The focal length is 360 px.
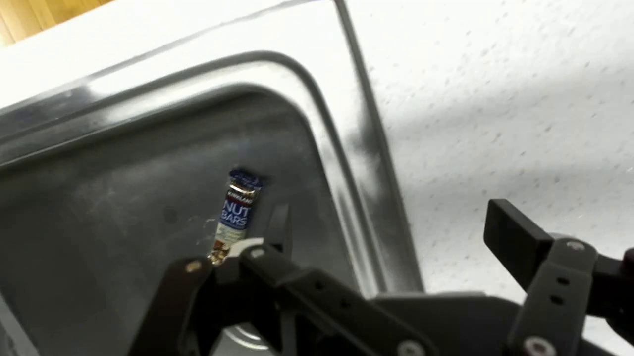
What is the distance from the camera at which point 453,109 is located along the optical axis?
9.74 inches

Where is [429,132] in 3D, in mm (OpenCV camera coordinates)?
(77, -29, 255)

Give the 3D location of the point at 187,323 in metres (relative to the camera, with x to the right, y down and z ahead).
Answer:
(-0.031, 0.035, 0.085)

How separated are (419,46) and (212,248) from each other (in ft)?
1.159

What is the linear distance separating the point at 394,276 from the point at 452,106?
142mm

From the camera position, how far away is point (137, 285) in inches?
19.47

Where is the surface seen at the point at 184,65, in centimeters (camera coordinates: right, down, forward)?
(-9.8, -7.9, 26.1)

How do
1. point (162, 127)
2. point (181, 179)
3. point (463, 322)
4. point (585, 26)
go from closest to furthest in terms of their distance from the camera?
point (463, 322) < point (585, 26) < point (162, 127) < point (181, 179)

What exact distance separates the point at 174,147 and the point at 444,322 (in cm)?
39.6

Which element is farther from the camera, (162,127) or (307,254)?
(307,254)

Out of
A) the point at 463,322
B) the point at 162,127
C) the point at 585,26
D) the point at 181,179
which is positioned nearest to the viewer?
the point at 463,322

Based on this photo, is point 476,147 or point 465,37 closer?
point 465,37

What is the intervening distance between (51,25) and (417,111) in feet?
4.430

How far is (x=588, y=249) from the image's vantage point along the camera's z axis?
109 millimetres

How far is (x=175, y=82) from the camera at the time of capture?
270 mm

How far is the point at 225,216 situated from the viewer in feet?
1.419

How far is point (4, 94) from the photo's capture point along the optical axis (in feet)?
0.953

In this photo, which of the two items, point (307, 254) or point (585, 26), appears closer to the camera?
point (585, 26)

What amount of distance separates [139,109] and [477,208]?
26.9 cm

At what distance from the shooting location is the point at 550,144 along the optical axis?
24.6 cm

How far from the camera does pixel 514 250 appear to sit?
13.3 cm

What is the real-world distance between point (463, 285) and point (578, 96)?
0.523 feet

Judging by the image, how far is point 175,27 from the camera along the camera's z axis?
255mm
